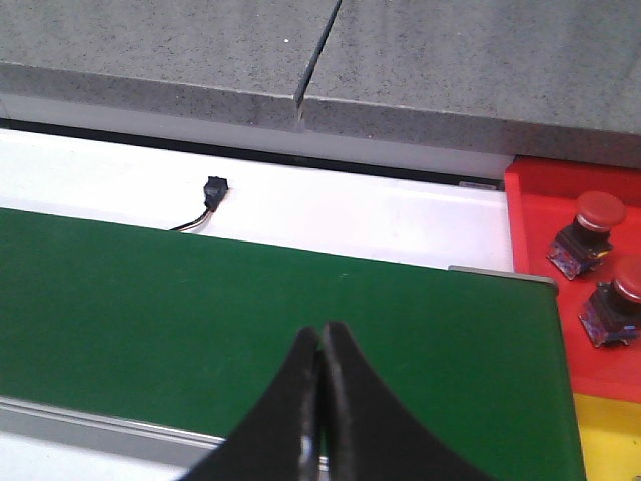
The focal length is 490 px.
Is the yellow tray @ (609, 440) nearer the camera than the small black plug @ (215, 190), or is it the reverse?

The yellow tray.

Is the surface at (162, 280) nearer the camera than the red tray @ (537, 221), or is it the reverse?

The surface at (162, 280).

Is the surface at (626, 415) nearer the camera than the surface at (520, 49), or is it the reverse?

The surface at (626, 415).

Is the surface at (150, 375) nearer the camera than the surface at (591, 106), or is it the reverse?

The surface at (150, 375).

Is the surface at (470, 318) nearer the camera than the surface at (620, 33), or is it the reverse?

The surface at (470, 318).

